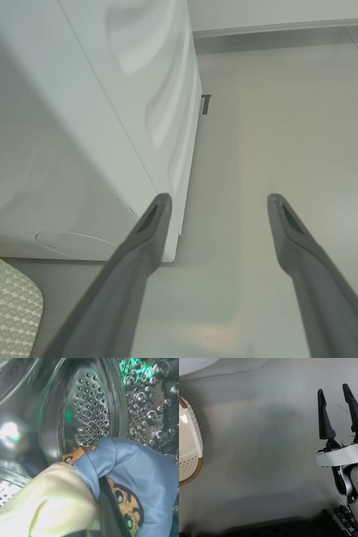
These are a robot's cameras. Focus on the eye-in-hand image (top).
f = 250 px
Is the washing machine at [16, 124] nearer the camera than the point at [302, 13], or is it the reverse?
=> Should be the washing machine at [16, 124].
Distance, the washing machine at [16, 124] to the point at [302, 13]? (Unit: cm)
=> Looks like 77.0 centimetres.
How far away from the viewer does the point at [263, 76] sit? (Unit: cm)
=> I'd estimate 68.0 centimetres.
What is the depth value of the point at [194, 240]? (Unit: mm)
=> Estimated at 388 millimetres.
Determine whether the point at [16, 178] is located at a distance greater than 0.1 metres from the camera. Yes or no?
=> yes
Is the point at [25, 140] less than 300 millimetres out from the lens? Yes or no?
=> yes
